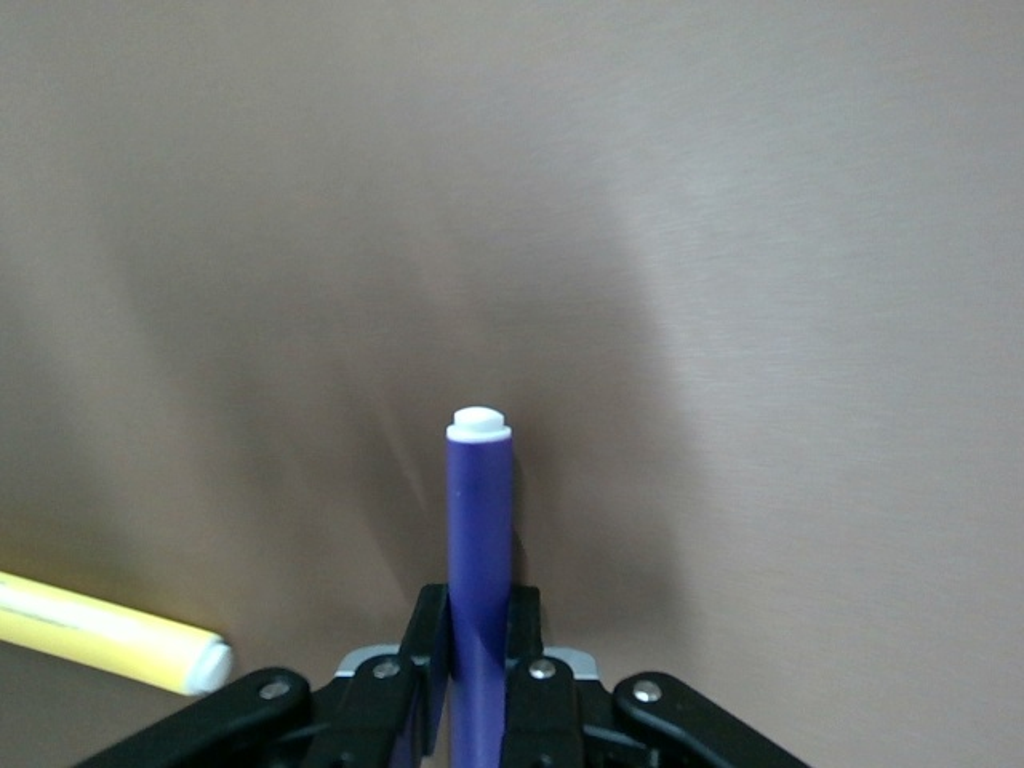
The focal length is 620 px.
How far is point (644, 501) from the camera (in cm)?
15.6
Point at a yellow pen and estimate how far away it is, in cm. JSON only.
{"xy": [114, 632], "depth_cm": 16.5}
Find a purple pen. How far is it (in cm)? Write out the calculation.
Location: (479, 560)
Edge pixels: (448, 587), (511, 587)
Size in the image = 511 - 448 = 63 px
True size ≈ 1.5 cm
Depth = focal length · true size / size in the image = 620 · 1.5 / 63 = 14.8 cm
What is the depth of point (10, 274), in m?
0.165
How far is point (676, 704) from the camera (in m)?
0.106
